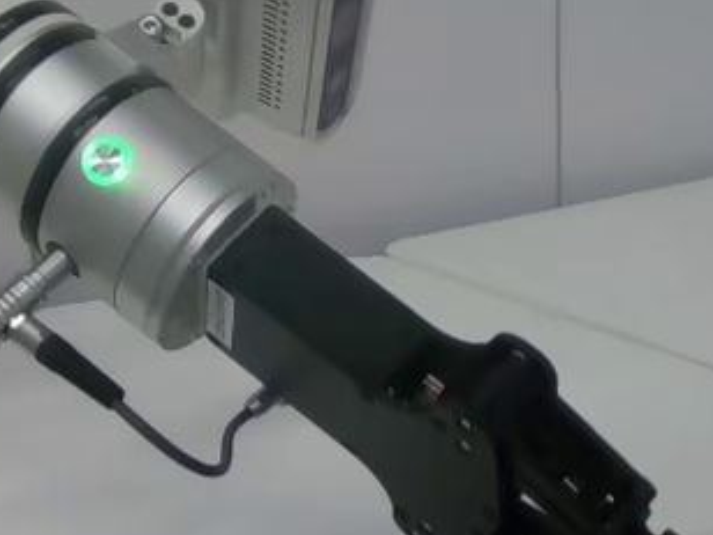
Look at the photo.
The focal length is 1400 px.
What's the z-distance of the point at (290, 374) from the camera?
Roughly 40.3 cm from the viewpoint.
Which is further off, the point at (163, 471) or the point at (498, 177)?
It would be the point at (498, 177).
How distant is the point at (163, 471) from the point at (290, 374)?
approx 18.7 cm
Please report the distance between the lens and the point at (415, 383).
Its depth is about 38.3 cm.
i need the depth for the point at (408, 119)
It's 98.5 cm away.
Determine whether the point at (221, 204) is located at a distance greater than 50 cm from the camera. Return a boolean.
false
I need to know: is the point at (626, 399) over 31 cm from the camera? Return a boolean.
true
